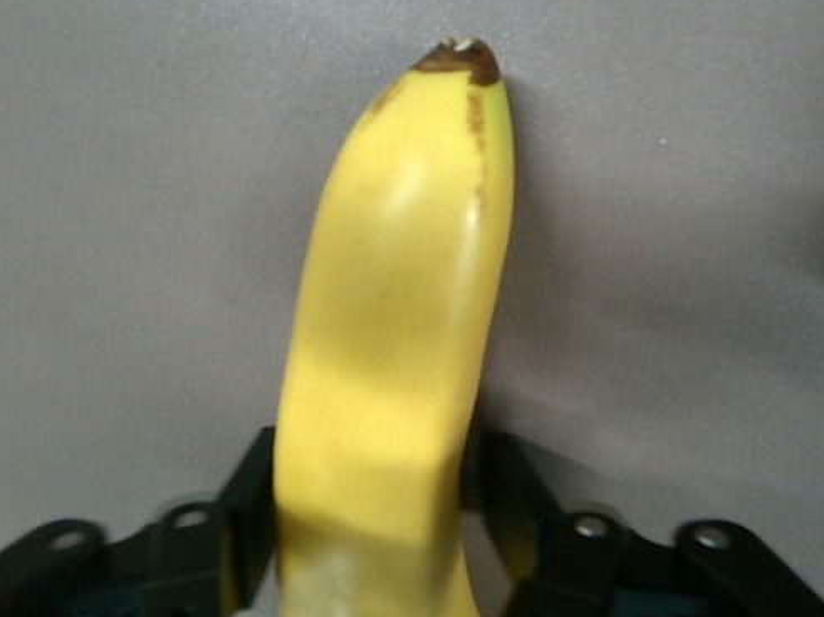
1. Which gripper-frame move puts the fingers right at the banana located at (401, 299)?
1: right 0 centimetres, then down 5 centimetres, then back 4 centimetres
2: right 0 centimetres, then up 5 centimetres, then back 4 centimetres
2
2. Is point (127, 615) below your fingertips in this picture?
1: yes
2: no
1
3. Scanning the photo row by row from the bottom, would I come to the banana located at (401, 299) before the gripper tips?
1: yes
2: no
2
